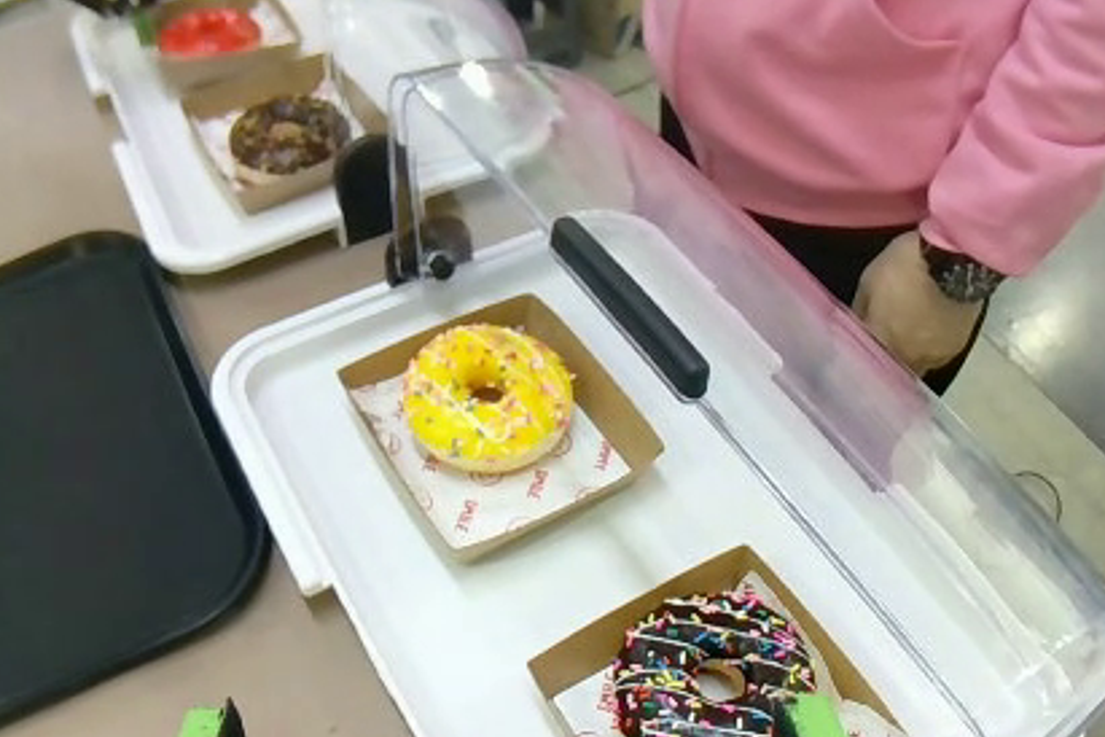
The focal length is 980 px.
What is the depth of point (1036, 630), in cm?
31.6
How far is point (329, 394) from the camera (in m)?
0.57
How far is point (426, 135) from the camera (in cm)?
55.2
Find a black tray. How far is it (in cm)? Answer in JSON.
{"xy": [47, 515], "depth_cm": 50.8}
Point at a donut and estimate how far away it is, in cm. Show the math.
Location: (490, 402)
Edge pixels: (404, 398), (571, 398)
Size in the image = 571 - 404 = 167 px
True size: about 9.1 cm
Depth = focal length * true size / size in the image = 980 * 9.1 / 167 = 53.4 cm
